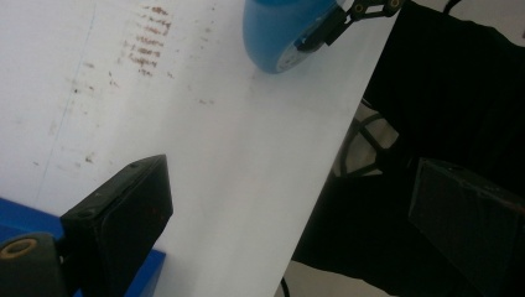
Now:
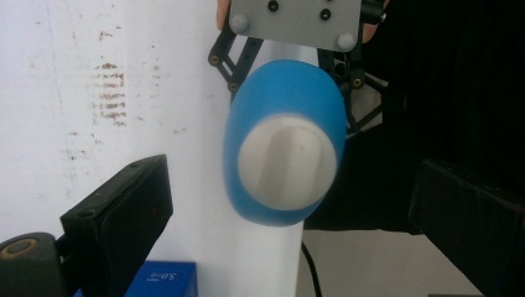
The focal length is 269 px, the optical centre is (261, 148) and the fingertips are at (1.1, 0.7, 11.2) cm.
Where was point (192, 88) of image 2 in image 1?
[236, 63]
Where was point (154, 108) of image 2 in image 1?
[188, 69]
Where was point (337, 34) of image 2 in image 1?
out of view
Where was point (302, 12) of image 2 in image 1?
out of view
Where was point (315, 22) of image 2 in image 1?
out of view
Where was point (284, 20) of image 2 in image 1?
out of view
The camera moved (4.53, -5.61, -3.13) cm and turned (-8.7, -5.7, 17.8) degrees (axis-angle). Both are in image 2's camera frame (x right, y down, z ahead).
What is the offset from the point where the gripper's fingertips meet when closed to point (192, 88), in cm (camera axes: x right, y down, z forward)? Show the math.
Match in image 1: (236, 63)
Lens distortion: small
Without the rotation = (236, 63) rotated by (8.7, 5.7, -17.8) degrees = (229, 26)
Disparity in y = 26 - 88 = -62 px
Pixels from centre = 26 - 148 = -122 px
Depth = (focal length × move down - pixels from centre × move ahead) / disparity = (269 × (-5.61) - (-122) × (-3.13)) / (-62) = (-1509.09 - 381.86) / (-62) = -1890.95 / (-62) = 30.5 cm
Right of the camera = (x - centre x) × depth / focal length = (192 - 261) × 30.5 / 269 = -7.8 cm
Down from the camera = (y - centre y) × depth / focal length = (88 - 148) × 30.5 / 269 = -6.8 cm
From the fingertips = (right, down, depth) - fingertips = (-7.8, -6.8, 30.5) - (1.1, 0.7, 11.2) = (-8.9, -7.5, 19.3) cm
Between the fingers? no
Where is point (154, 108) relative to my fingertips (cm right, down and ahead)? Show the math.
Match in image 1: (188, 69)
Lens distortion: small
Without the rotation = (188, 69) rotated by (8.7, 5.7, -17.8) degrees = (185, 49)
Disparity in y = 49 - 108 = -59 px
Pixels from centre = 49 - 148 = -99 px
Depth = (focal length × move down - pixels from centre × move ahead) / disparity = (269 × (-5.61) - (-99) × (-3.13)) / (-59) = (-1509.09 - 309.87) / (-59) = -1818.96 / (-59) = 30.8 cm
Right of the camera = (x - centre x) × depth / focal length = (154 - 261) × 30.8 / 269 = -12.3 cm
Down from the camera = (y - centre y) × depth / focal length = (108 - 148) × 30.8 / 269 = -4.6 cm
From the fingertips = (right, down, depth) - fingertips = (-12.3, -4.6, 30.8) - (1.1, 0.7, 11.2) = (-13.4, -5.3, 19.6) cm
Between the fingers? no
